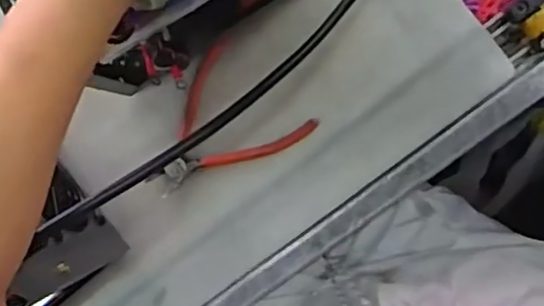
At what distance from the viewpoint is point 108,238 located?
21.26 inches

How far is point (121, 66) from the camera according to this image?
540 millimetres

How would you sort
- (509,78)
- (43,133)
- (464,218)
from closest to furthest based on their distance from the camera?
(43,133) → (509,78) → (464,218)

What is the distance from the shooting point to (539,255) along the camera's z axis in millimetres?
608

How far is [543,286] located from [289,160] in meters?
0.25

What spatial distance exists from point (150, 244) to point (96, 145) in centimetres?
10.6

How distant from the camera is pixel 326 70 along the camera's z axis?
0.54 m

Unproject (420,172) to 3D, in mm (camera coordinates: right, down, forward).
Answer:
(122, 17, 528)

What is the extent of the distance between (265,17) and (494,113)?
0.664 ft

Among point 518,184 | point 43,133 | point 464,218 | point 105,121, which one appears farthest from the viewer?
point 518,184

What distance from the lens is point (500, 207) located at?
2.913ft

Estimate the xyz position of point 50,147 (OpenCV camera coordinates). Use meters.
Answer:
(-0.111, -0.003, 0.313)

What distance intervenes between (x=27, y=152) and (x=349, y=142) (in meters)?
0.31

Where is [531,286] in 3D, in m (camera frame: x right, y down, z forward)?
(0.228, 0.117, 0.565)

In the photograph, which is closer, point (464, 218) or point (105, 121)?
point (105, 121)

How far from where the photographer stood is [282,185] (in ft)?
1.81

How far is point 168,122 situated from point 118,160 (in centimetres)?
6.2

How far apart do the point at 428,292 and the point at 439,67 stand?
18.8 cm

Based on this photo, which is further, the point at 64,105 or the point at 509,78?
the point at 509,78

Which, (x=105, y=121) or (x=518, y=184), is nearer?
(x=105, y=121)

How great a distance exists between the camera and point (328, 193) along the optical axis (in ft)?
1.79

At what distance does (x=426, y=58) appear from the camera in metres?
0.53

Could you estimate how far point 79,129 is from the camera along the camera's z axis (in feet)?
1.91
